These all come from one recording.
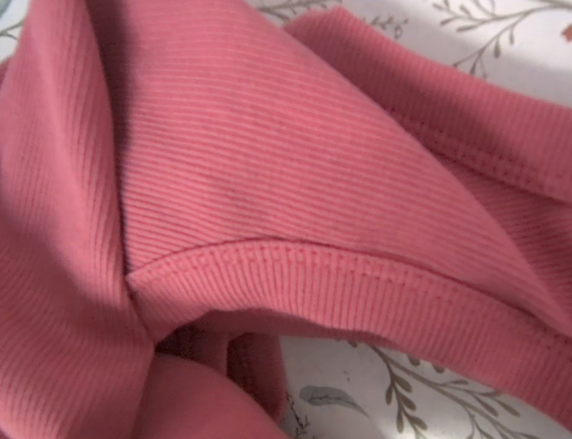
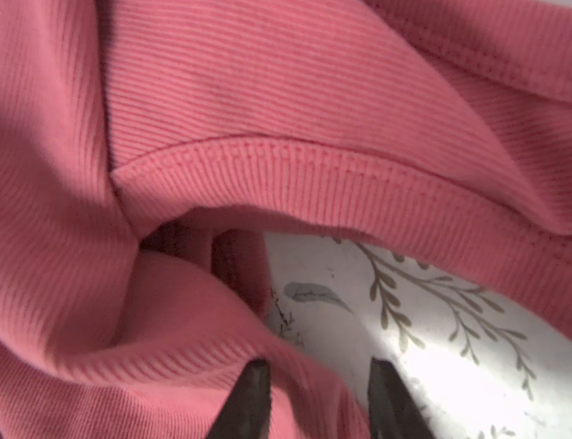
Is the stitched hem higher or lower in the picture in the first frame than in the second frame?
lower
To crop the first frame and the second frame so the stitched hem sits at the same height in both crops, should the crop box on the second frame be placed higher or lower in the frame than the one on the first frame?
higher
